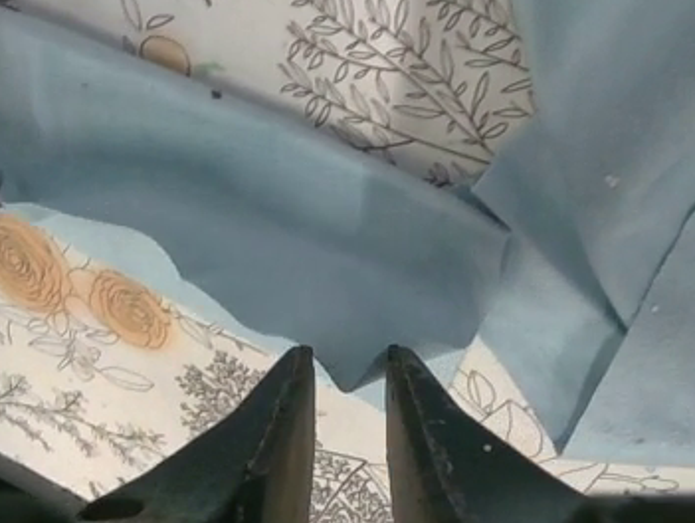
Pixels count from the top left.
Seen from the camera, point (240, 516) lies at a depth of 2.8 inches.
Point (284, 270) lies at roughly 6.9 inches from the camera.
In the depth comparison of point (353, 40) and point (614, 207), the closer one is point (614, 207).
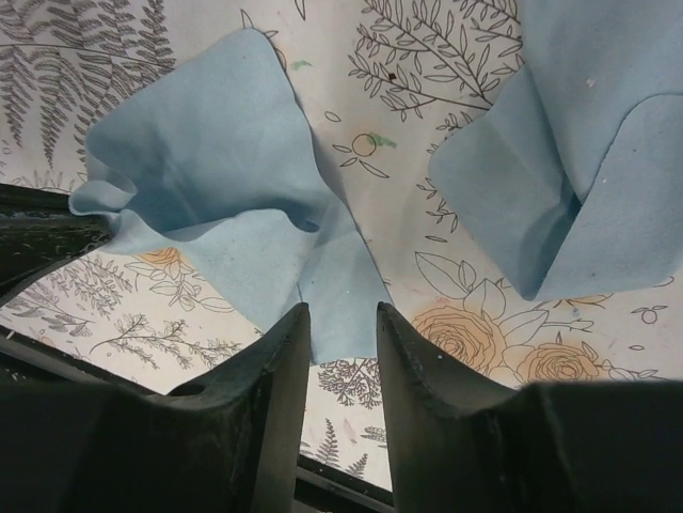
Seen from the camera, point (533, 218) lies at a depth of 5.4 inches.
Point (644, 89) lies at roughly 4.3 inches from the camera.
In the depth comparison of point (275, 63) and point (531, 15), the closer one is point (531, 15).
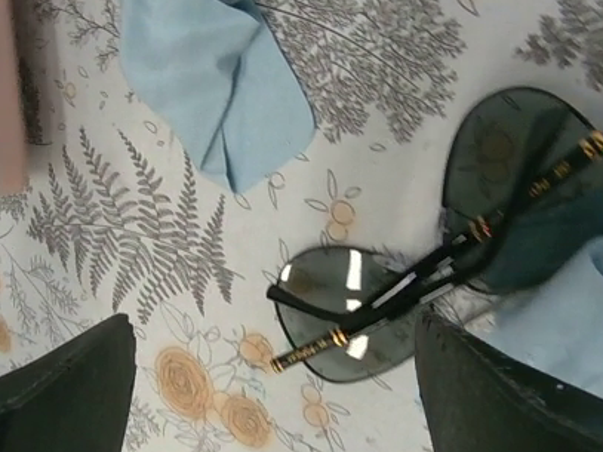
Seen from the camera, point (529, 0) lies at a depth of 6.8 inches.
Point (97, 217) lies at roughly 11.9 inches from the camera.
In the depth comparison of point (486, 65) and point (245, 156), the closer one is point (486, 65).
